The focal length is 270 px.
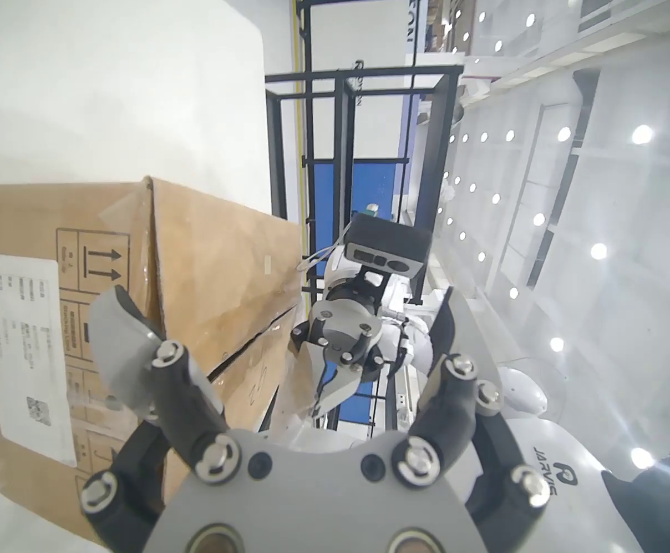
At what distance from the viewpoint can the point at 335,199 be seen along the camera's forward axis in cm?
95.1

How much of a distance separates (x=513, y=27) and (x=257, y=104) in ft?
17.832

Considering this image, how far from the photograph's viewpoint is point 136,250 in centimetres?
12.3

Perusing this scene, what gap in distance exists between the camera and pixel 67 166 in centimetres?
20.5

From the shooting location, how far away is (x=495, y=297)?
5.586 meters

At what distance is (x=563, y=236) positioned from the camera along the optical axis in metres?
4.394

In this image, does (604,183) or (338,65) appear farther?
(604,183)

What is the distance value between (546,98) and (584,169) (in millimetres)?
1302

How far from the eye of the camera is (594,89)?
342.2cm

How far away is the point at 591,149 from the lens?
3.677m

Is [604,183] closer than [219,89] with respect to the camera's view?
No

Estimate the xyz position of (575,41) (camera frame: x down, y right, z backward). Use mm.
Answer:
(-2801, 2899, -2982)

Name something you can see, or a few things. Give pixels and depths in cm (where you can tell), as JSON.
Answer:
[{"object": "white label", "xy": [21, 357]}, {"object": "box", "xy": [211, 270], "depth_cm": 16.9}]

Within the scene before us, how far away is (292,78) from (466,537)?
1.049 metres

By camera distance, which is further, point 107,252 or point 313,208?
point 313,208

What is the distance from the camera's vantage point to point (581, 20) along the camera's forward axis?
9.494ft

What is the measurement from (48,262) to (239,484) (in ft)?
0.548

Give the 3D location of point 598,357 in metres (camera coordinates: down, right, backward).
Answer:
(1.134, 3.727, -3.709)
